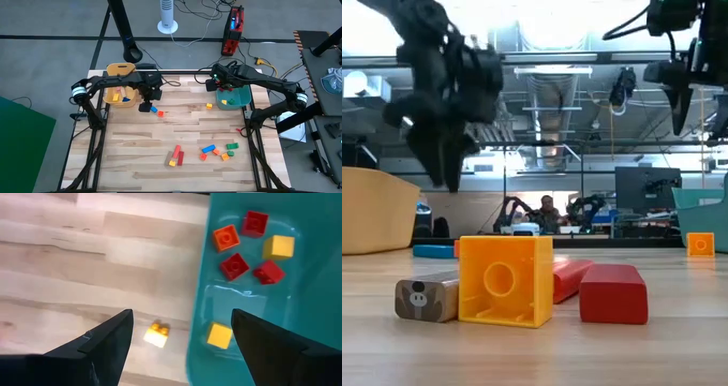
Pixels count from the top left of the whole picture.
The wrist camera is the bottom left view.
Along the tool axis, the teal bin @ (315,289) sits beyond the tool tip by 13.5 centimeters.
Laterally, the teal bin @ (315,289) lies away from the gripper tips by 19.7 centimeters right.
